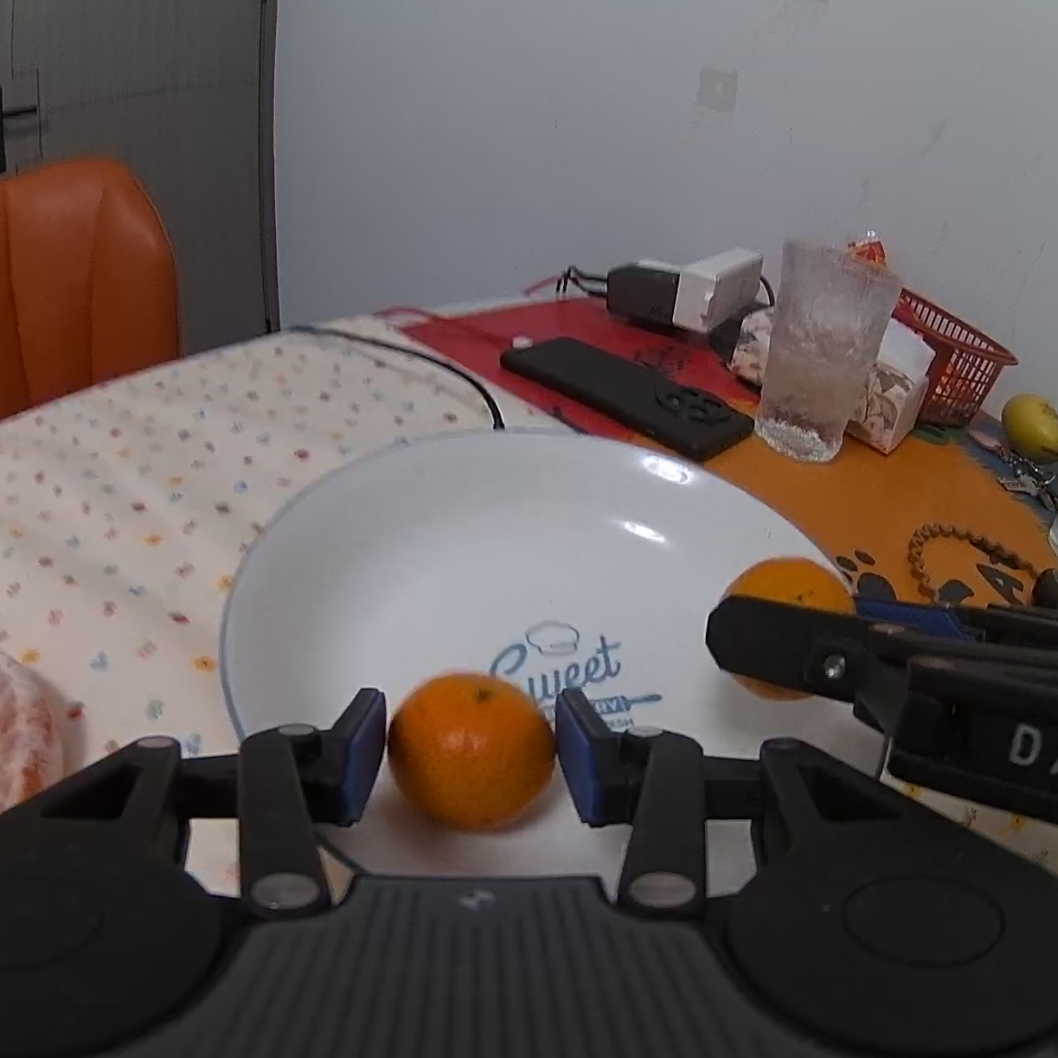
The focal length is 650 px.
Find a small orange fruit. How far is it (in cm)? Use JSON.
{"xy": [471, 747], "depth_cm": 14.3}
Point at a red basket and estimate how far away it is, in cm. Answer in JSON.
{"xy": [970, 361], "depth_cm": 39.7}
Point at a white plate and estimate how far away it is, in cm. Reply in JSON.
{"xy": [542, 560], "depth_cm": 25.1}
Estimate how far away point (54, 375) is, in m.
0.725
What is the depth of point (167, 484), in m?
0.293
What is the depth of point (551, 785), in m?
0.176
